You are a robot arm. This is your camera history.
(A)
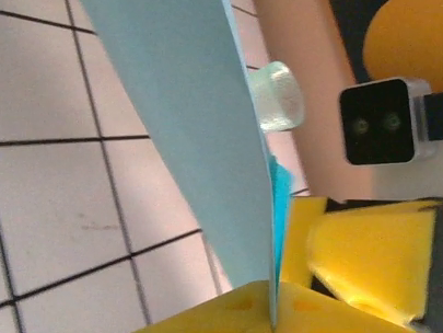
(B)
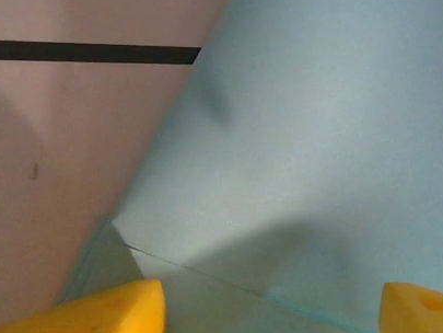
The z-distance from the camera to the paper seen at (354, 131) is 111 mm.
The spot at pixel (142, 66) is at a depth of 97 mm.
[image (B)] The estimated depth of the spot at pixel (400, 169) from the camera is 115 mm.
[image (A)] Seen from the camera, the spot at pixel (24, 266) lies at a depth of 295 mm.
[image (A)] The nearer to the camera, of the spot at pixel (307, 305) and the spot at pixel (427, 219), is the spot at pixel (307, 305).
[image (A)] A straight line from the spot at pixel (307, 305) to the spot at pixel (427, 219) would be 67 mm long.
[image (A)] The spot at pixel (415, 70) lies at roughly 660 mm from the camera.
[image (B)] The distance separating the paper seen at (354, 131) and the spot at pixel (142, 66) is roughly 56 mm.
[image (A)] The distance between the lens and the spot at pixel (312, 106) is 745 mm.
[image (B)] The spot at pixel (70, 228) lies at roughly 95 mm from the camera.
